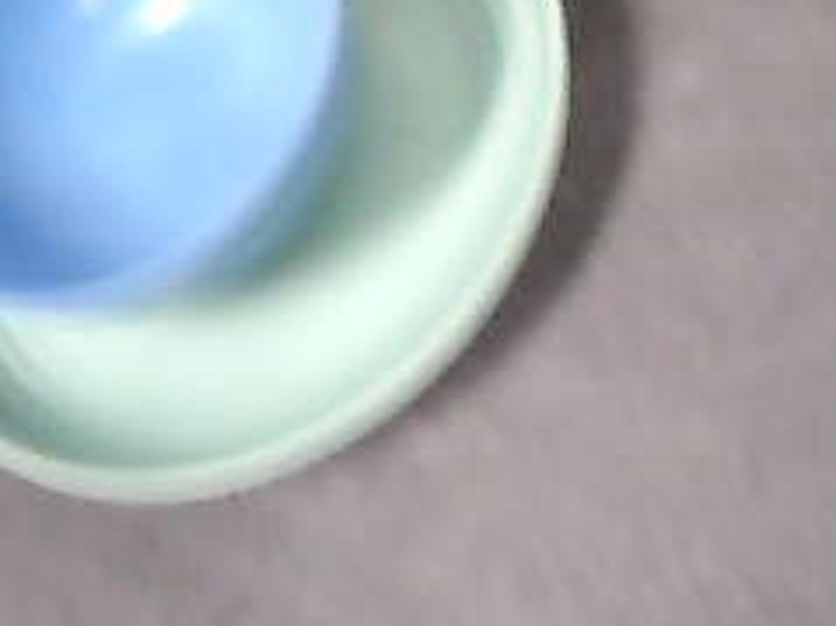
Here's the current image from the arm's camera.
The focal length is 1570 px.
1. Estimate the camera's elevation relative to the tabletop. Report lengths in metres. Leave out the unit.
0.356
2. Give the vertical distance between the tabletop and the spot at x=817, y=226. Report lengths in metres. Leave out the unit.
0.000
